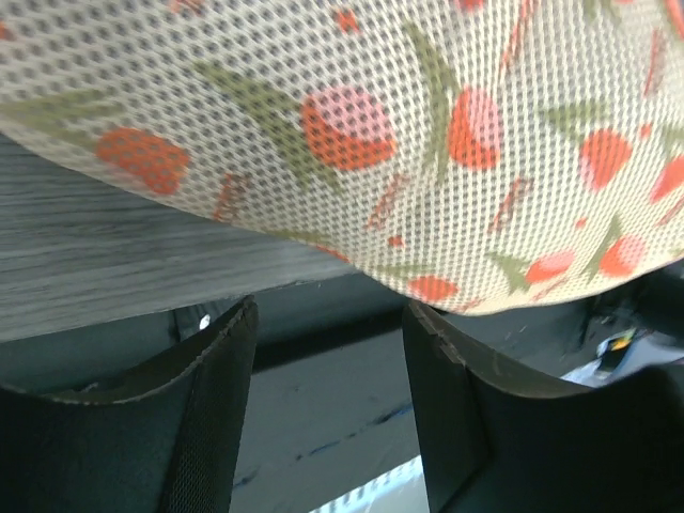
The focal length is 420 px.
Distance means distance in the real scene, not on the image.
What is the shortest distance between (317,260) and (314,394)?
0.243 feet

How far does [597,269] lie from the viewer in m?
0.187

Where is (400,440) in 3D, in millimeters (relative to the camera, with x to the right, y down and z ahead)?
(37, 117, 270)

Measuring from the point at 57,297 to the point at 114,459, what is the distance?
10.5 centimetres

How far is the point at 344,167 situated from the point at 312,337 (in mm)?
113

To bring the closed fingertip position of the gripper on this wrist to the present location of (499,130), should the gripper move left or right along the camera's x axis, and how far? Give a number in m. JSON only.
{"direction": "right", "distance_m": 0.053}

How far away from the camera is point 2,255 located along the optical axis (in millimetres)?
125

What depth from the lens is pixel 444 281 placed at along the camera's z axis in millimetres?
164

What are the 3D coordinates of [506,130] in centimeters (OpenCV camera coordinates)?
(5.1, -4.0, 13.2)

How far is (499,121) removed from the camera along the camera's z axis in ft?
0.426

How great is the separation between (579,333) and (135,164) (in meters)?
0.389

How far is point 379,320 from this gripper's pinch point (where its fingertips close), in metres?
0.088

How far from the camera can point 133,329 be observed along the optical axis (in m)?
0.160

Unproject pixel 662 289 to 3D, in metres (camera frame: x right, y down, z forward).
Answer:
(0.296, 0.028, 0.385)

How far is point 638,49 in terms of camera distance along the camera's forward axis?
0.429 feet

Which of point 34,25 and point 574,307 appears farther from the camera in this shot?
point 574,307

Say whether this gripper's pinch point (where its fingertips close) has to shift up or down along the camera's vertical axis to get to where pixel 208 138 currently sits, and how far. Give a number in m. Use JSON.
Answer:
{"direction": "up", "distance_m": 0.049}

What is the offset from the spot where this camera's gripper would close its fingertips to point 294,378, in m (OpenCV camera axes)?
(-0.021, 0.041, 0.057)

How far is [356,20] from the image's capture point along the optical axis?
106mm

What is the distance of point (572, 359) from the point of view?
0.382 metres

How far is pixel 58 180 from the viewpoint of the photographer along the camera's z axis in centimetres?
12.7

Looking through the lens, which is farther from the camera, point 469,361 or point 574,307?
point 574,307

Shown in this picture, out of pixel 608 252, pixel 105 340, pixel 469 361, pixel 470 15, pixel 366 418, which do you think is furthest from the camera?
pixel 366 418

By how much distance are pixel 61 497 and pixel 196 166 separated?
0.082m

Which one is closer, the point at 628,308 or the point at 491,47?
the point at 491,47

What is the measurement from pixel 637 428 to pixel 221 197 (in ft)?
0.351

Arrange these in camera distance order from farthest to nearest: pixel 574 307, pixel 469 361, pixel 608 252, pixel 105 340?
1. pixel 574 307
2. pixel 608 252
3. pixel 105 340
4. pixel 469 361
